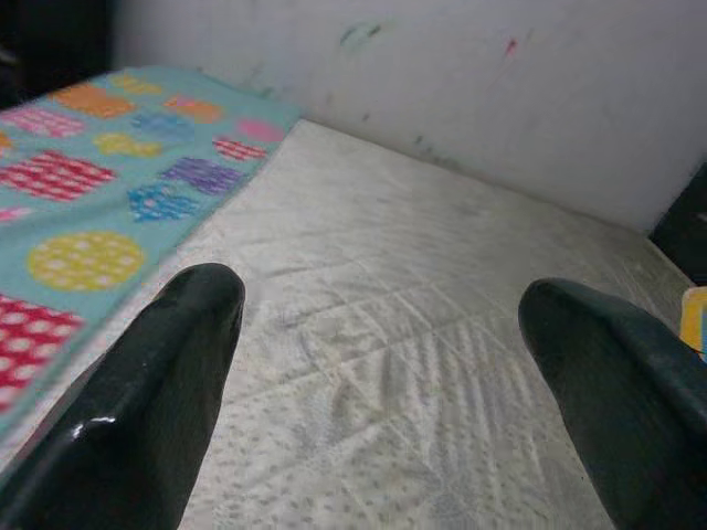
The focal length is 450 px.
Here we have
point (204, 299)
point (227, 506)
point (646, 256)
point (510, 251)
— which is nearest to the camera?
point (204, 299)

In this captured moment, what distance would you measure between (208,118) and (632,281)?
3.744 feet

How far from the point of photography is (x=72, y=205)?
67.3cm

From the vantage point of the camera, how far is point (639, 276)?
1176 mm

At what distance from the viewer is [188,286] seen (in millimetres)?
84

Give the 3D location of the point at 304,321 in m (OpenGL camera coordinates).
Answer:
(-0.078, -0.083, -0.629)

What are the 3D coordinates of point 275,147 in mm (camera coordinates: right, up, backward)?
(-208, 285, -1104)

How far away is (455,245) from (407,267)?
0.626 feet

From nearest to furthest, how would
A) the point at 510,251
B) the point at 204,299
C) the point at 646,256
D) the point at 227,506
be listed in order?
the point at 204,299, the point at 227,506, the point at 510,251, the point at 646,256

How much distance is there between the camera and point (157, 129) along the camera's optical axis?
973 mm

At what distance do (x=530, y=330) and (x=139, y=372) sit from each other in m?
0.078

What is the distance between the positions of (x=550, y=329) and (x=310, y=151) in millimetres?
1135

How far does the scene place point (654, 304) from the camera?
3.496 ft

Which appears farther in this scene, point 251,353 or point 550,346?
point 251,353

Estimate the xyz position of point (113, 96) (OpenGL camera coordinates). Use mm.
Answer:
(-570, 384, -1029)

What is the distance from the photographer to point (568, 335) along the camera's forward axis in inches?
3.34

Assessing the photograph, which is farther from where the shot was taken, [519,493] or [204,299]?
[519,493]

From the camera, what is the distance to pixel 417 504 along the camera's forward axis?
455mm

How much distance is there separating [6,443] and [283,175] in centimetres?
72.7

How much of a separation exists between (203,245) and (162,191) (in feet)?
0.535

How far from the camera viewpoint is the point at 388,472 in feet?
1.559

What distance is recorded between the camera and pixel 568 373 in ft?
0.278

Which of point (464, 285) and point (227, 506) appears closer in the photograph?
point (227, 506)
